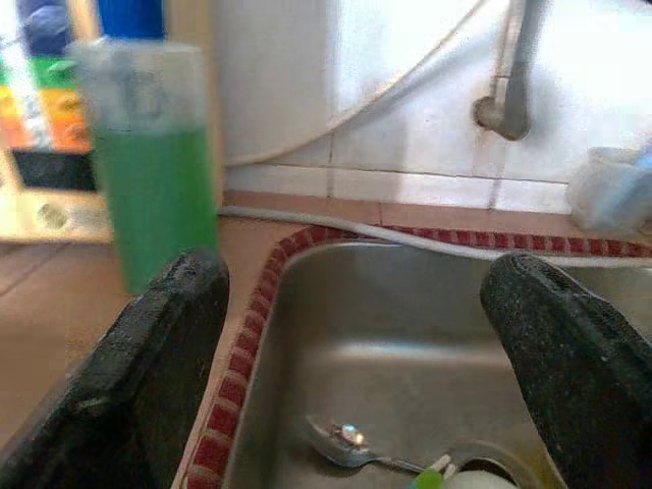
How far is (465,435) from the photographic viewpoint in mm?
389

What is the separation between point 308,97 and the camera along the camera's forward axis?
1.385 feet

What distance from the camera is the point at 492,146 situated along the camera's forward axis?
1.437ft

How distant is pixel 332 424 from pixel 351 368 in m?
0.079

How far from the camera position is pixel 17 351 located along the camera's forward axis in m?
0.244

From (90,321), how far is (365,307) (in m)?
0.254

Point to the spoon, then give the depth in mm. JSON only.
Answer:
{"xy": [351, 440], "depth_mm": 355}

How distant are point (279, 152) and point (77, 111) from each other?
0.694 feet

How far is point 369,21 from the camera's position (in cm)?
38.8

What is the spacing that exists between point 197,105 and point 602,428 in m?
0.208

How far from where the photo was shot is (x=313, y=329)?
409 mm

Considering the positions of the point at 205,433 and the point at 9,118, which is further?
the point at 9,118

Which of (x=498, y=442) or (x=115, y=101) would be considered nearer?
(x=115, y=101)

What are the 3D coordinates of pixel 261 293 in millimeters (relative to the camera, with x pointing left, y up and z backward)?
(51, -39, -313)

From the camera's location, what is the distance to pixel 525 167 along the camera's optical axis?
0.447m

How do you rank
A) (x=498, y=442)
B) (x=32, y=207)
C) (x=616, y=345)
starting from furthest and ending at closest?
1. (x=498, y=442)
2. (x=32, y=207)
3. (x=616, y=345)

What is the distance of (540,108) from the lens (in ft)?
1.367

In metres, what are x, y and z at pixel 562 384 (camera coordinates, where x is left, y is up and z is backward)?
(-0.042, -0.025, -0.072)
